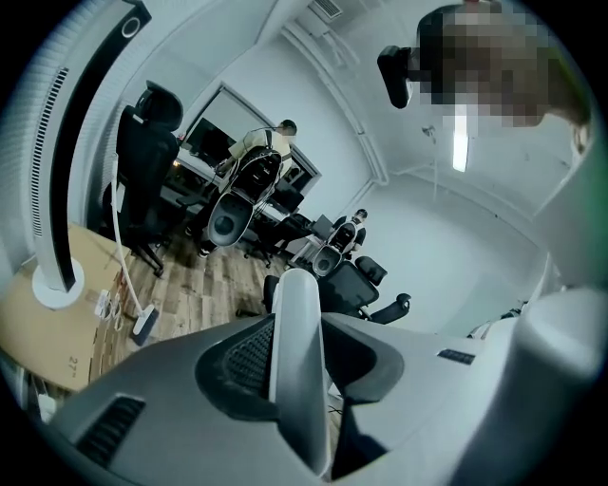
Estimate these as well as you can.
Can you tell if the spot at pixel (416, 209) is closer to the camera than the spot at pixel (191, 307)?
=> No
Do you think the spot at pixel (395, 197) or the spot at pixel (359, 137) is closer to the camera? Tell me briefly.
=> That's the spot at pixel (359, 137).
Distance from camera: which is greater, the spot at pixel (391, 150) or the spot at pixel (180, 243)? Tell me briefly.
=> The spot at pixel (391, 150) is the farther one.
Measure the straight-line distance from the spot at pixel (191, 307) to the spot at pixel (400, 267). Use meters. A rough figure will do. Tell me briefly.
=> roughly 3.1 m
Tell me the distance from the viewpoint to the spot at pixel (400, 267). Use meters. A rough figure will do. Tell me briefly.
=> I'd estimate 2.4 m.
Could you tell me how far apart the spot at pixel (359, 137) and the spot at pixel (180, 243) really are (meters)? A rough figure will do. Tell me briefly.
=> That's roughly 3.2 m.
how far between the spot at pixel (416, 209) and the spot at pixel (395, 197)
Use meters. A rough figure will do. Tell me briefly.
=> Just about 0.6 m.
